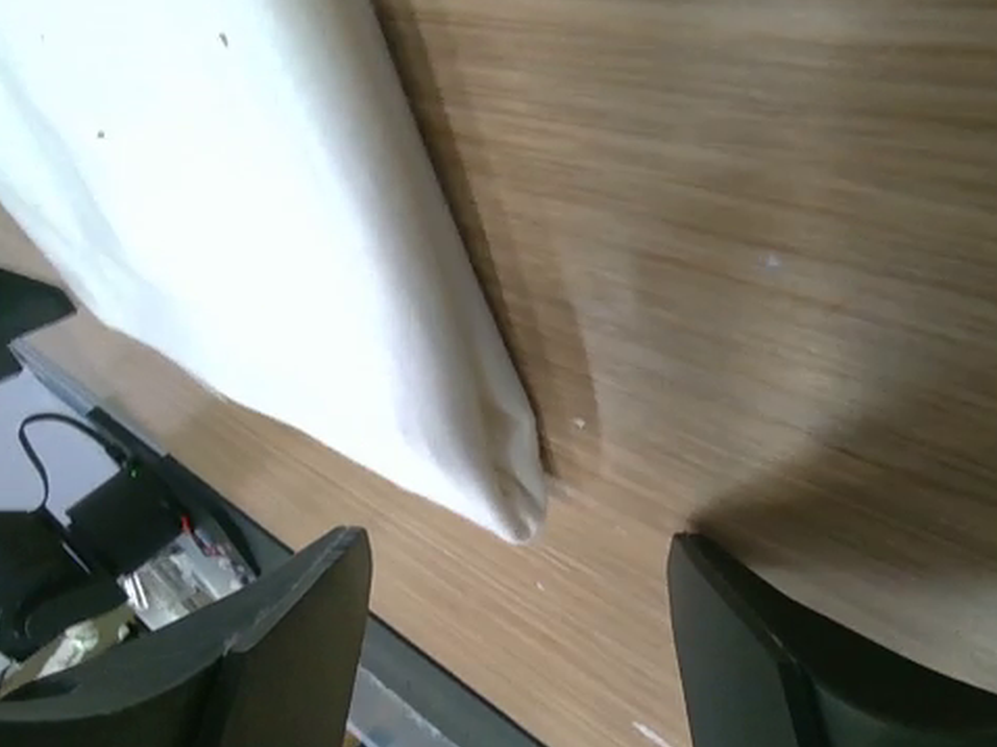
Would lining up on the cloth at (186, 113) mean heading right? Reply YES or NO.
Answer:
NO
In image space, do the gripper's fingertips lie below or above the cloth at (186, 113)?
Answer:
below
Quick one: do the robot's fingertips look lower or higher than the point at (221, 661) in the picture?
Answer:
higher
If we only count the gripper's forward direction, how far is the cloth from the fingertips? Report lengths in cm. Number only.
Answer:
5
